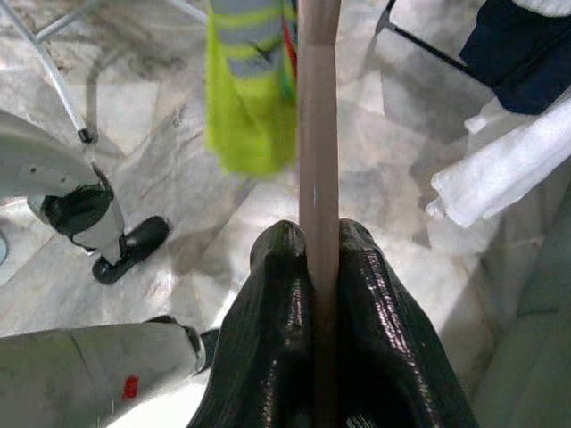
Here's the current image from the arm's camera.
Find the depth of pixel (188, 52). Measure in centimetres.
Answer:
98.2 cm.
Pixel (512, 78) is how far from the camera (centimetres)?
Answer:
45.0 cm.
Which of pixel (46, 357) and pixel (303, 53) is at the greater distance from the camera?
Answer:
Pixel (46, 357).
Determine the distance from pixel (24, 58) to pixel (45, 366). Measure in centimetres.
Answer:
99.4 cm.
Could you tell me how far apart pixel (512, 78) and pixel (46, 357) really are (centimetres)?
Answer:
56.6 cm.
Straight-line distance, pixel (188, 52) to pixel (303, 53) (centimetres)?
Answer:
101.8 cm.
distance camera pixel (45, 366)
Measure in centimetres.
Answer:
26.0 cm.
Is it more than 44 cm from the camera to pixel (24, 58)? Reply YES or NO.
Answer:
YES.
